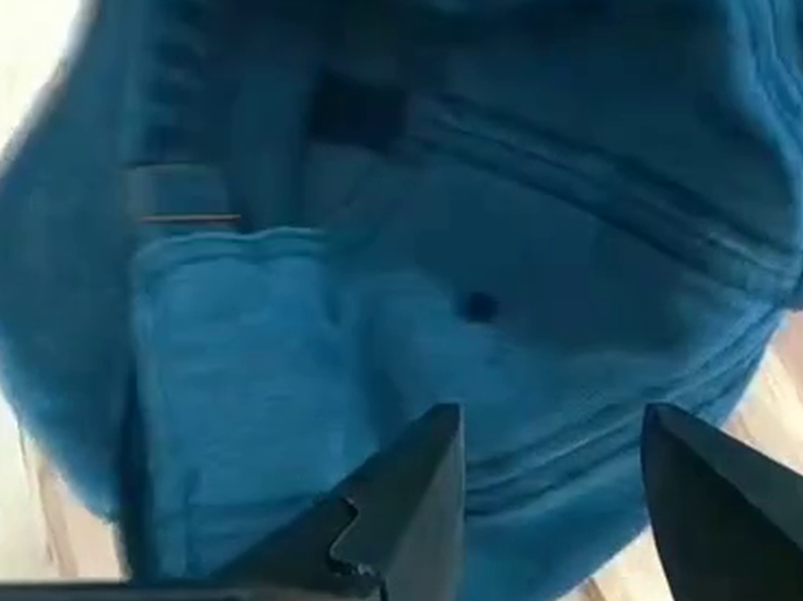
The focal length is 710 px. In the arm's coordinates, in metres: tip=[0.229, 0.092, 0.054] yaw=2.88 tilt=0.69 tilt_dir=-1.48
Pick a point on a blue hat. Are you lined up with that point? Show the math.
Blue hat: pixel (424, 168)
Where the gripper would land if it went straight down: (605, 455)
Offset right in the picture ≈ -0.042 m
Offset up in the picture ≈ 0.073 m
Picture right, in the arm's axes = (cos(yaw), sin(yaw)) = (cos(2.88), sin(2.88)) = (-0.966, 0.259)
Picture up, in the arm's axes = (-sin(yaw), cos(yaw)) = (-0.259, -0.966)
Move = offset right × picture right + offset up × picture up = -0.042 × (-0.966, 0.259) + 0.073 × (-0.259, -0.966) = (0.022, -0.081) m
New position = tip + move = (0.229, 0.092) + (0.022, -0.081) = (0.251, 0.011) m
Distance to move = √(0.022² + (-0.081)²) = 0.084 m
Lined up (within 0.02 m)? 0.084 ≥ 0.02, so no
